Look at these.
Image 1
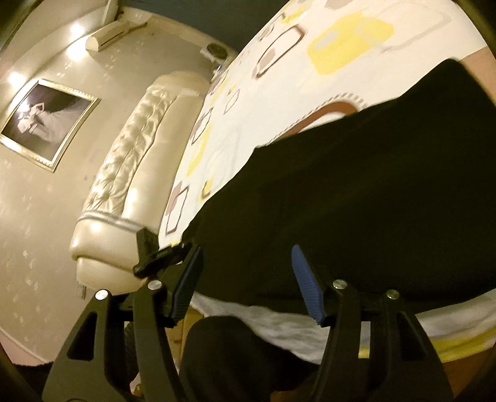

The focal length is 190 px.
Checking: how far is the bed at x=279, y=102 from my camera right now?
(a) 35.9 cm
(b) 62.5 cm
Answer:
a
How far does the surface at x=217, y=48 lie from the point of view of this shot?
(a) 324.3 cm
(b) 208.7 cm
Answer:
b
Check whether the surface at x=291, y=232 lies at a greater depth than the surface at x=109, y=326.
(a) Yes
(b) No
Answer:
a
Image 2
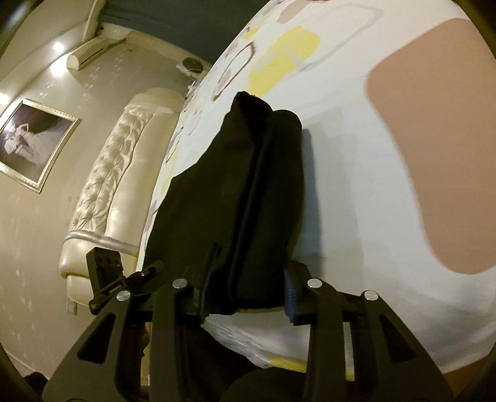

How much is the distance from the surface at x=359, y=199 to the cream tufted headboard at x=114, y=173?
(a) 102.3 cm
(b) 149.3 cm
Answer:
b
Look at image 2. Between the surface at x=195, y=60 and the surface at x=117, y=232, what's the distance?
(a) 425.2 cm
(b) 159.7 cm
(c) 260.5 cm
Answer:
c
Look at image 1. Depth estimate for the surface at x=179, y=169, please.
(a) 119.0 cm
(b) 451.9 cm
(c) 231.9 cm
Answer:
a
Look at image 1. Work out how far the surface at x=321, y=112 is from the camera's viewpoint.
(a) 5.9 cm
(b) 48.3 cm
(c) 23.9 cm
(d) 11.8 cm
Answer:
c
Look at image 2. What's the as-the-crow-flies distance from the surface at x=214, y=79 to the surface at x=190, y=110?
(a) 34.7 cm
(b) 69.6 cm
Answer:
a
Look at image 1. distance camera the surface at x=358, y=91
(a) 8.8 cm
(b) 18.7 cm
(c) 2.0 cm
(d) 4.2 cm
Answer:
b
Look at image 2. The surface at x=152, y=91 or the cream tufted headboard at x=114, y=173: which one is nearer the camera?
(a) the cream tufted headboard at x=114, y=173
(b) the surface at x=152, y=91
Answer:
a
